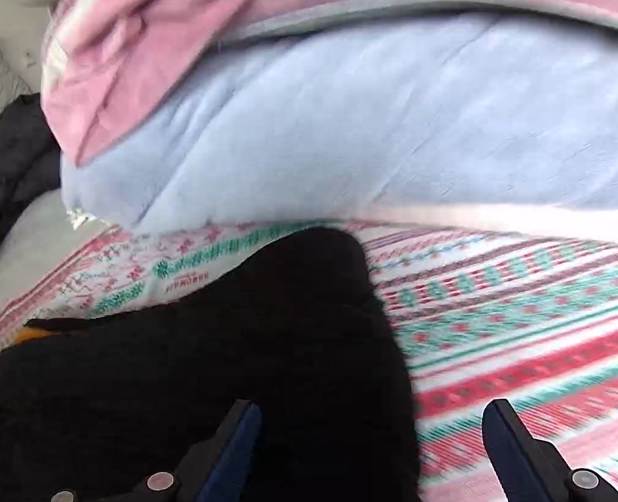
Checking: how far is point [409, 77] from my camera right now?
181 mm.
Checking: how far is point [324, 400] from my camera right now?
155 mm.
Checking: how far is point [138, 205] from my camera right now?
279 mm.
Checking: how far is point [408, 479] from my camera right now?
125 mm.
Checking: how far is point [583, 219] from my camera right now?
179 mm.
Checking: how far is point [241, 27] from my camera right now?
187 mm.
